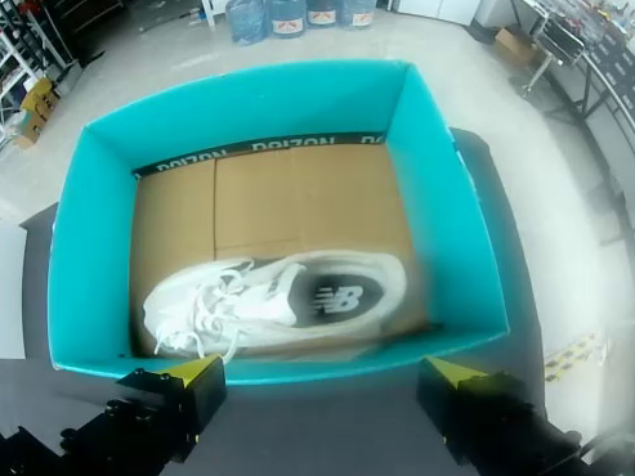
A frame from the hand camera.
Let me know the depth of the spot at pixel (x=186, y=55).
166.6 centimetres

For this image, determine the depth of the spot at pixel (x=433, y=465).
24.4 centimetres

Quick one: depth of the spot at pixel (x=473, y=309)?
20.2 centimetres

